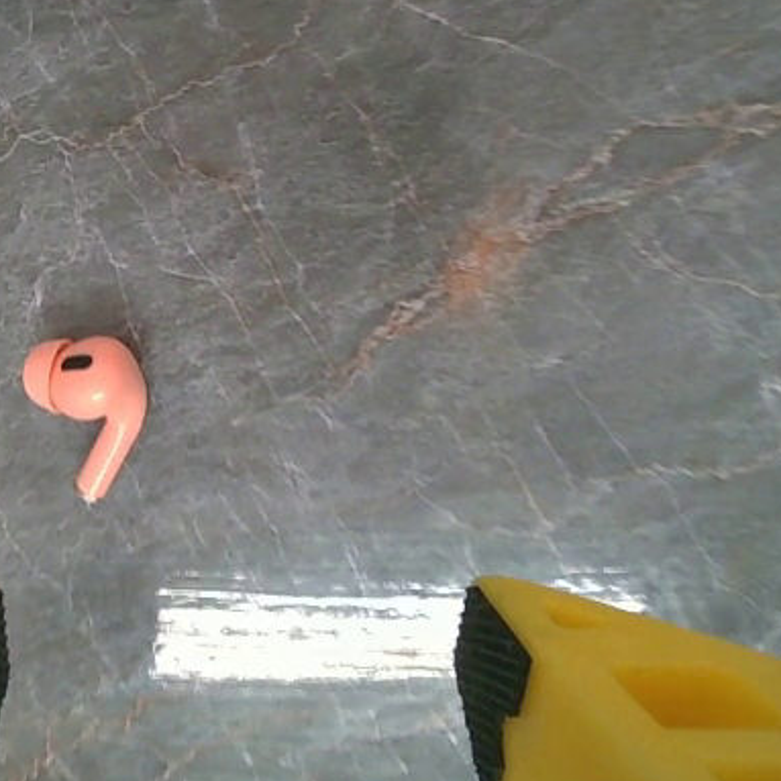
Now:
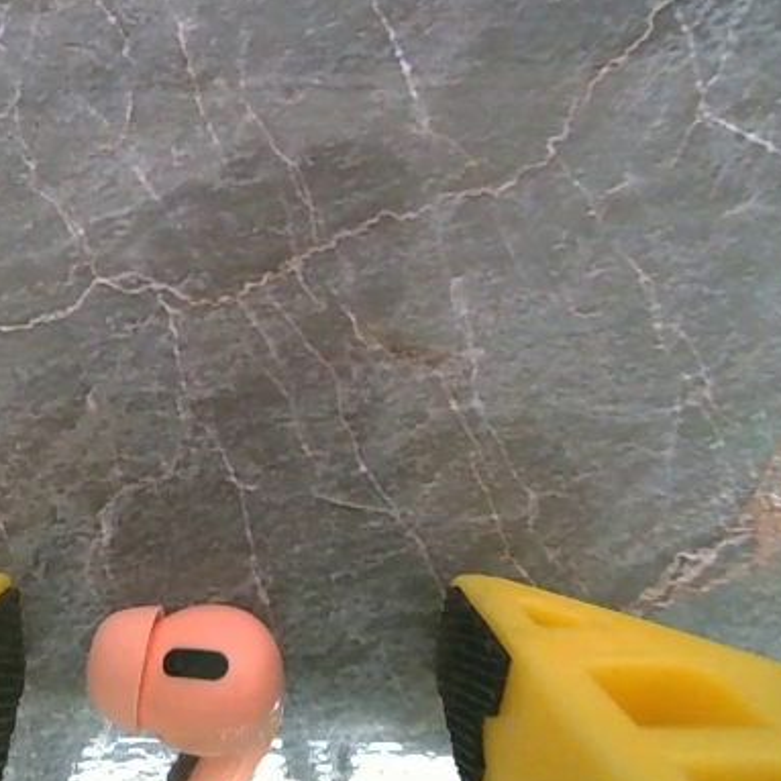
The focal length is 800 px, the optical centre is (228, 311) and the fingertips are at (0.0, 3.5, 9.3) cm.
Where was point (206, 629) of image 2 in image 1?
[90, 346]
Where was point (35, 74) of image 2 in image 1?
out of view
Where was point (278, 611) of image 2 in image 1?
[145, 345]
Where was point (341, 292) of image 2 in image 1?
[169, 136]
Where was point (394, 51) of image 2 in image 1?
out of view
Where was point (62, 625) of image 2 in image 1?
[17, 357]
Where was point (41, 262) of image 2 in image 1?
out of view
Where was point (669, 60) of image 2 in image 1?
out of view
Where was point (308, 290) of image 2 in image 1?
[149, 136]
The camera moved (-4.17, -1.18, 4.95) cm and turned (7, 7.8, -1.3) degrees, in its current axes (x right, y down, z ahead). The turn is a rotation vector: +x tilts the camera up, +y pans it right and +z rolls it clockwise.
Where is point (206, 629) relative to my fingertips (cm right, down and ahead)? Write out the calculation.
Same point in image 1: (90, 346)
Lens distortion: small
Corrected for the turn = (90, 346) rotated by (-7, -7.8, 1.3) degrees = (-30, 443)
Disparity in x = -30 - 206 = -236 px
Pixels from centre = -30 - 228 = -258 px
Depth = (focal length × move right - pixels from centre × move ahead) / disparity = (800 × (-4.17) - (-258) × 4.95) / (-236) = (-3336 - (-1277.1)) / (-236) = -2058.9 / (-236) = 8.7 cm
Right of the camera = (x - centre x) × depth / focal length = (206 - 228) × 8.7 / 800 = -0.2 cm
Down from the camera = (y - centre y) × depth / focal length = (629 - 311) × 8.7 / 800 = 3.5 cm
From the fingertips = (right, down, depth) - fingertips = (-0.2, 3.5, 8.7) - (0.0, 3.5, 9.3) = (-0.2, 0.0, -0.6) cm
Between the fingers? yes
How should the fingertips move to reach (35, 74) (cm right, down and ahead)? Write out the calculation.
Same point in image 1: out of view, so can't triangulate
Depth by eye ≈ 9.0 cm
Right of the camera = (x - centre x) × depth / focal length = (35 - 228) × 9.0 / 800 = -2.2 cm
Down from the camera = (y - centre y) × depth / focal length = (74 - 311) × 9.0 / 800 = -2.7 cm
From the fingertips = (right, down, depth) - fingertips = (-2.2, -2.7, 9.0) - (0.0, 3.5, 9.3) = (-2.2, -6.2, -0.3) cm
Between the fingers? no
